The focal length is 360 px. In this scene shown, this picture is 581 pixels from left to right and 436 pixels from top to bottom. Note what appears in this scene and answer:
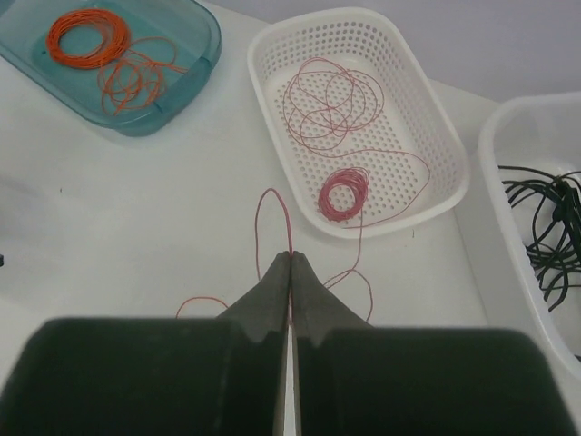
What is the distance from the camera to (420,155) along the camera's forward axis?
55.1cm

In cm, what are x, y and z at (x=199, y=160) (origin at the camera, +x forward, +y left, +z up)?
(55.2, 14.4, 9.7)

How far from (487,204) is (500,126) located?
10.9 cm

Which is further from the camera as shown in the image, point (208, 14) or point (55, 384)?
point (208, 14)

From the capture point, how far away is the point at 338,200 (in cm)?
53.3

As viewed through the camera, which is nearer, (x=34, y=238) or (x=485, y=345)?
(x=485, y=345)

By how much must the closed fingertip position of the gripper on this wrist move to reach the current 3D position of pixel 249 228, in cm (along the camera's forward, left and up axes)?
(36.9, 6.1, 0.9)

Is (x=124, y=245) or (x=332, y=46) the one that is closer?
(x=124, y=245)

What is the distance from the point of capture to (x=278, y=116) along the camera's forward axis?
577 mm

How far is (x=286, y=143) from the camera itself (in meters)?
0.561

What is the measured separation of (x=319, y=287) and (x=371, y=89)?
0.568 metres

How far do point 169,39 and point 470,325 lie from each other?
67.3 cm

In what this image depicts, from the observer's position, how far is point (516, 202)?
542mm

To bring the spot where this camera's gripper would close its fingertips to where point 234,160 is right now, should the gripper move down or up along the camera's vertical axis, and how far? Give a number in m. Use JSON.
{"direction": "up", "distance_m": 0.115}

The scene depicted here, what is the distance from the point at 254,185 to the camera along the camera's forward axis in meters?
0.541

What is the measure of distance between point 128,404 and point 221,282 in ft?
1.555

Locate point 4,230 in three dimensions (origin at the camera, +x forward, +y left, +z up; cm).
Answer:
(50.6, 41.4, -1.1)

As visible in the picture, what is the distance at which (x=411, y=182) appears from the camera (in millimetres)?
545

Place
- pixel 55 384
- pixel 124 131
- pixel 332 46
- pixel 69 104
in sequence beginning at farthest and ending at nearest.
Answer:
pixel 332 46
pixel 124 131
pixel 69 104
pixel 55 384

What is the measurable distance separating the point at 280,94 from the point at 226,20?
0.642 ft

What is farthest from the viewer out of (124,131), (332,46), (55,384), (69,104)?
(332,46)

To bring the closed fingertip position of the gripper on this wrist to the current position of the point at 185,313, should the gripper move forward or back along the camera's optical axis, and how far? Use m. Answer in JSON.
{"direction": "forward", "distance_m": 0.327}

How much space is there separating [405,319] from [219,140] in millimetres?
387

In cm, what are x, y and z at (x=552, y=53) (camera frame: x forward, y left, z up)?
(50.2, -37.3, 24.2)

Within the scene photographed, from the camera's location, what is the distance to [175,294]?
48.5 cm

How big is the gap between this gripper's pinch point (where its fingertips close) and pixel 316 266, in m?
0.359

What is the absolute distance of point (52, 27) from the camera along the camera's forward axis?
61.3 cm
